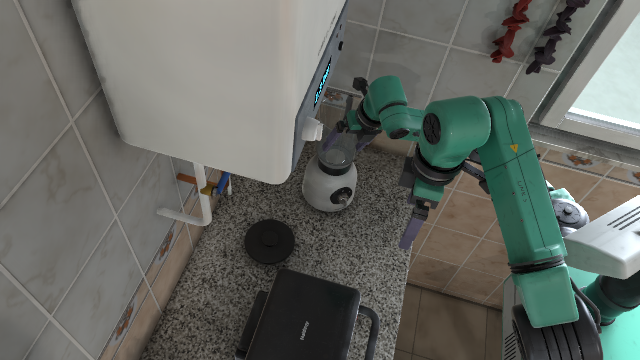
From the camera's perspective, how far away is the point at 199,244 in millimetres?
1366

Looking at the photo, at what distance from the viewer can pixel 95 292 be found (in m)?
0.864

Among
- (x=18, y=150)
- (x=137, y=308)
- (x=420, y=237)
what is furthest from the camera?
(x=420, y=237)

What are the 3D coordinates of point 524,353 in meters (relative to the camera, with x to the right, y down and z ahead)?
(0.252, 0.214, 0.579)

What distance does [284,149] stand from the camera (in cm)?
69.7

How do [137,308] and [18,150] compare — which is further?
[137,308]

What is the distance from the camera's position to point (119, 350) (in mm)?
1044

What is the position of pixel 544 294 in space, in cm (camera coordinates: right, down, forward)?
(26.5, 13.5, 55.5)

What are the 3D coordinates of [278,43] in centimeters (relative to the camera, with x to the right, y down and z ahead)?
(-4.8, -15.7, 54.1)

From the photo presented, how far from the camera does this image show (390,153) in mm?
1650

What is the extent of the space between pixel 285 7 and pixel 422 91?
978mm

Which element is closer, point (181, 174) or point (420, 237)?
point (181, 174)

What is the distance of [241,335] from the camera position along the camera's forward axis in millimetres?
1133

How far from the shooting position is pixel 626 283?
2.279 ft

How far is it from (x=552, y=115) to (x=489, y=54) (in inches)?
11.08

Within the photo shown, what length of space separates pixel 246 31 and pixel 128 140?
34.5 centimetres

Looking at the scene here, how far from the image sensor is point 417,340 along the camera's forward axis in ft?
7.140

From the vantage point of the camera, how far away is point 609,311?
73.4 cm

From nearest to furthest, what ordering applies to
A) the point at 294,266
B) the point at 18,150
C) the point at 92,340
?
the point at 18,150
the point at 92,340
the point at 294,266

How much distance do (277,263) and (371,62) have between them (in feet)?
2.121

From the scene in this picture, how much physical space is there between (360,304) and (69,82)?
93.7cm

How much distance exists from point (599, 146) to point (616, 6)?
462 millimetres

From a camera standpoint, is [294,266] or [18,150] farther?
[294,266]
